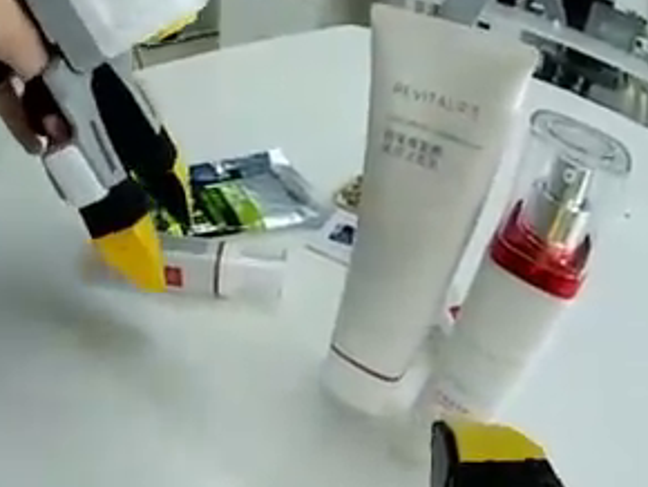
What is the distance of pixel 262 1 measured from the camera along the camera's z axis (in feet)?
8.75

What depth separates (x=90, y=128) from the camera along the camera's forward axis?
0.654ft

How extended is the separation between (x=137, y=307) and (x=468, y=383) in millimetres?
200

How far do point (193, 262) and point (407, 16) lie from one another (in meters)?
0.19

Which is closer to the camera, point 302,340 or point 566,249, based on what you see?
point 566,249

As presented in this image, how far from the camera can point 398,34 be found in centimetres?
15.6

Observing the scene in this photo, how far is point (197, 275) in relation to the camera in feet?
0.93

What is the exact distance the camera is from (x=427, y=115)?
16.3 centimetres

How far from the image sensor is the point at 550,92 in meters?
0.90

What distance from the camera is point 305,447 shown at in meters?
0.22

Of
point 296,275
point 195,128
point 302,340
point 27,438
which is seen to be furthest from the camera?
point 195,128

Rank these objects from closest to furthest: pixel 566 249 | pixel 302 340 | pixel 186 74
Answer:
1. pixel 566 249
2. pixel 302 340
3. pixel 186 74

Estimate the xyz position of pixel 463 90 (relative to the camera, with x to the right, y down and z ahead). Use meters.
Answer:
(0.051, -0.051, 0.154)

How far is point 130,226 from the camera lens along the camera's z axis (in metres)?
0.23

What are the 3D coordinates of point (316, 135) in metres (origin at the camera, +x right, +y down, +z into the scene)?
(-0.006, -0.121, 0.527)

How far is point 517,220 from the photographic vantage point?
0.518 ft

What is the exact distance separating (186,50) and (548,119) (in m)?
3.71

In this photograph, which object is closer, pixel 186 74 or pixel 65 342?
pixel 65 342

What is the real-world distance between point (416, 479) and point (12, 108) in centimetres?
29.0

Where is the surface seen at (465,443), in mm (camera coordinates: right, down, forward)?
(37, 46, 103)

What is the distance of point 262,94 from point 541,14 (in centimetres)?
376.8

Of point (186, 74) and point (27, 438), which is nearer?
point (27, 438)

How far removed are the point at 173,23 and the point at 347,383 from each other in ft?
0.64
